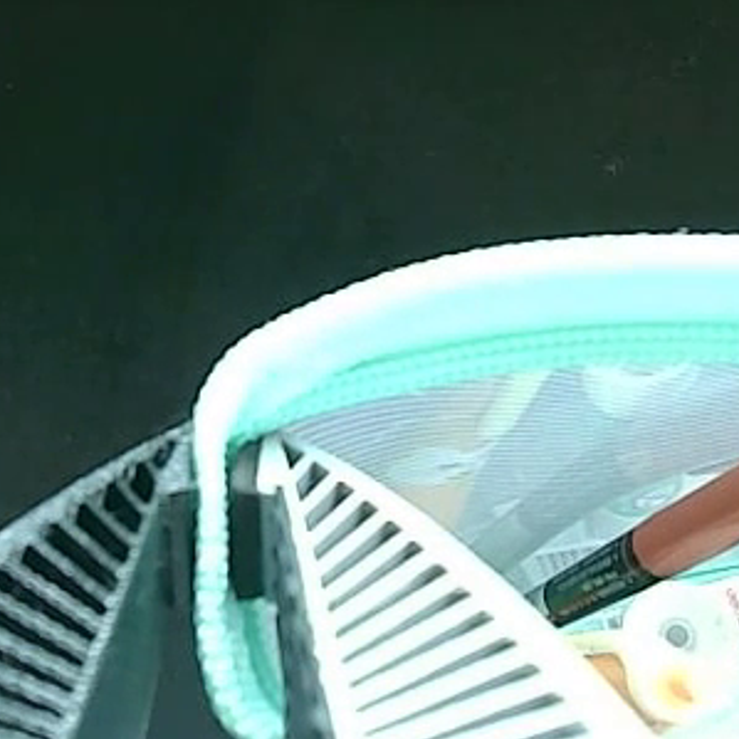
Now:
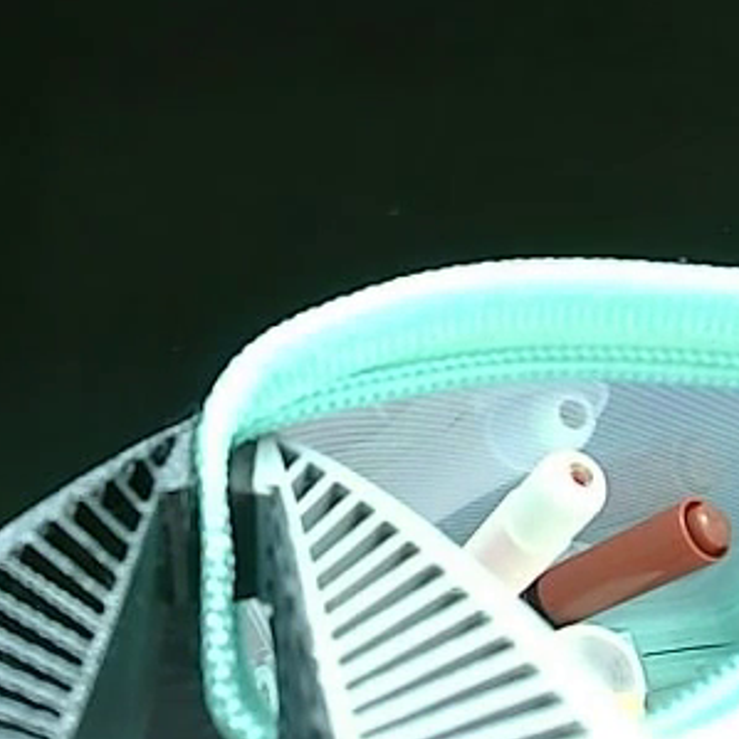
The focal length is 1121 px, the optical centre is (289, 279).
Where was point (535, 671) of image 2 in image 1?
on the gripper
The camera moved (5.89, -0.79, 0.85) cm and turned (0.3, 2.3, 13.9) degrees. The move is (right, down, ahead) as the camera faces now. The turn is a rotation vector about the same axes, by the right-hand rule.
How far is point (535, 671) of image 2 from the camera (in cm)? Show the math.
In image 1: it moves with the camera, so can't triangulate
Estimated depth ≈ 9.2 cm
